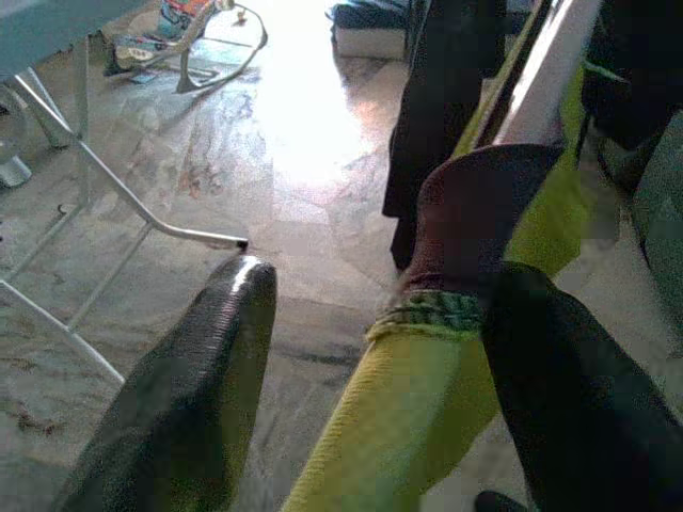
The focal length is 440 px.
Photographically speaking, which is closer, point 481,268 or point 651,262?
point 481,268

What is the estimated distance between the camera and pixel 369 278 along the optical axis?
1.085 meters

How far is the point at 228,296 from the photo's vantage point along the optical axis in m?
0.077

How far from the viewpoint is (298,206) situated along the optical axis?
4.133 ft

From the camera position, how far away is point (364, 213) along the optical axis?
124.7 cm

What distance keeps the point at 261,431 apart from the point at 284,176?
77.2 cm

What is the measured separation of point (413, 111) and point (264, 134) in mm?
831

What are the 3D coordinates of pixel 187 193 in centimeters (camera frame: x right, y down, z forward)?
(-47.1, -18.1, 128.0)

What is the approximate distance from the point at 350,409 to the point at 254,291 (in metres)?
0.028

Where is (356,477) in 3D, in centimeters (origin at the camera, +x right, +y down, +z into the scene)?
(0.1, 3.5, 6.8)

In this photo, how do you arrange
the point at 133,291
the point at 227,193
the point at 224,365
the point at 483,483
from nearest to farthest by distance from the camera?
the point at 224,365, the point at 483,483, the point at 133,291, the point at 227,193

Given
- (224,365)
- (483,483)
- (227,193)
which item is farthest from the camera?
(227,193)

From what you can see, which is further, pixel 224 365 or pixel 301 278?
pixel 301 278

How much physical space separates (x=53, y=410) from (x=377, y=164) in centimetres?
105.9

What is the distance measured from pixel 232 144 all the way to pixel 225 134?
0.221 ft

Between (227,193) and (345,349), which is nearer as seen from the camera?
(345,349)

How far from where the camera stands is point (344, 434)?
0.073m

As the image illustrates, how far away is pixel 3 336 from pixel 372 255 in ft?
2.841

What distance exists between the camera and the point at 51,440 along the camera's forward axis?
0.840 metres

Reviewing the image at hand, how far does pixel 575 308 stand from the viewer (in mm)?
74

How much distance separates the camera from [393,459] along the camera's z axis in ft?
0.231

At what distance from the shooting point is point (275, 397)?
2.942 ft

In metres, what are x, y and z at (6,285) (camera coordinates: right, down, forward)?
(-0.603, 0.053, 0.767)
